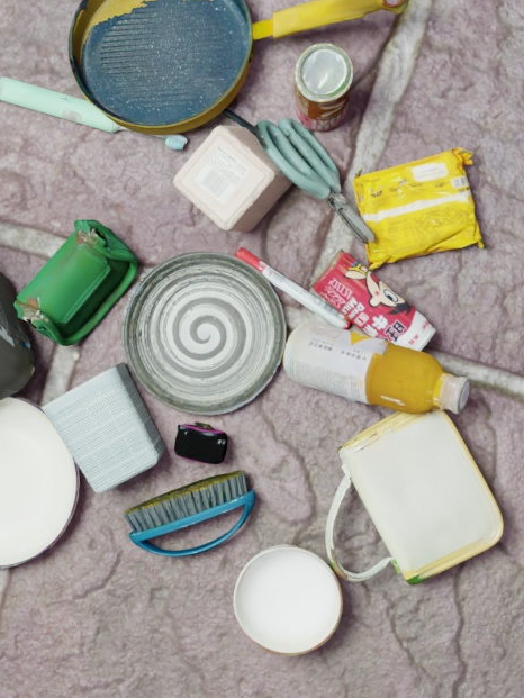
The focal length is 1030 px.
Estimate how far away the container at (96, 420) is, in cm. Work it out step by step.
Endpoints: (81, 383), (135, 477)
Physical span ≈ 11.5 cm
Apparent span = √((135 - 81)² + (477 - 383)²) = 108 px
Distance = focal length × physical span / apparent span = 1030 × 11.5 / 108 = 109.7 cm
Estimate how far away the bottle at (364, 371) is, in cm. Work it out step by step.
Endpoints: (285, 343), (466, 401)
Physical span ≈ 19.4 cm
Apparent span = √((466 - 285)² + (401 - 343)²) = 190 px
Distance = focal length × physical span / apparent span = 1030 × 19.4 / 190 = 105.2 cm
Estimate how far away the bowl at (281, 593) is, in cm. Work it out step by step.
Endpoints: (232, 601), (343, 601)
Physical span ≈ 11.8 cm
Apparent span = 343 - 232 = 111 px
Distance = focal length × physical span / apparent span = 1030 × 11.8 / 111 = 109.5 cm
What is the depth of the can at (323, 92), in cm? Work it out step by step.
Endpoints: (323, 43), (323, 131)
Physical span ≈ 9.1 cm
Apparent span = 131 - 43 = 88 px
Distance = focal length × physical span / apparent span = 1030 × 9.1 / 88 = 106.5 cm
